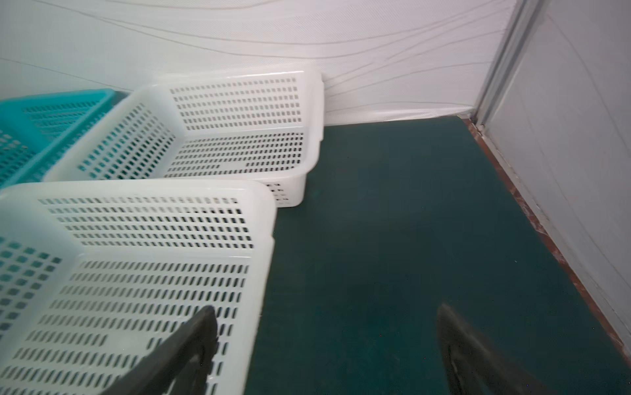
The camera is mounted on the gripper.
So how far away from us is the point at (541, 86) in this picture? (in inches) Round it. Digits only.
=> 13
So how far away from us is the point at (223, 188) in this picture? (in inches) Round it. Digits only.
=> 9
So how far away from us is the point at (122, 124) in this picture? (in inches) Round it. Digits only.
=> 14
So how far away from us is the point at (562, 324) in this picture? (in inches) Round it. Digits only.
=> 9
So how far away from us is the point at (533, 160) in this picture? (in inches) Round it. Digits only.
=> 14
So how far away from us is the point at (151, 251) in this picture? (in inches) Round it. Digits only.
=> 12
